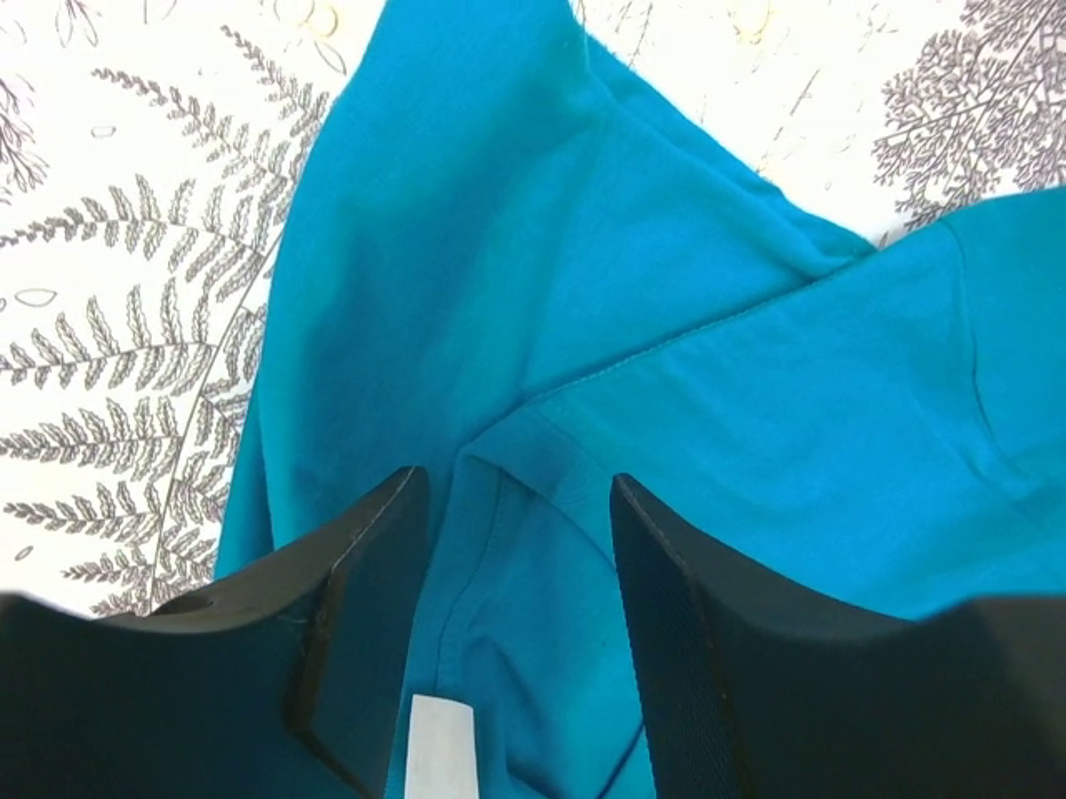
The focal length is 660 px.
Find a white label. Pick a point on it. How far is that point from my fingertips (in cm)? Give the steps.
Where the fingertips would meet: at (513, 484), depth ~ 14.9 cm
White label: at (442, 741), depth ~ 17.7 cm
Forward = object depth - fingertip depth = 17.7 - 14.9 = 2.8 cm
Right of the fingertips ~ -2.0 cm
Down from the fingertips ~ 7.3 cm
Distance = sqrt(forward**2 + right**2 + down**2) = sqrt(2.8**2 + (-2.0)**2 + 7.3**2) = 8.1 cm
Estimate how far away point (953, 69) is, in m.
0.176
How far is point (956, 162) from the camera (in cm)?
18.4
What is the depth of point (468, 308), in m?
0.153
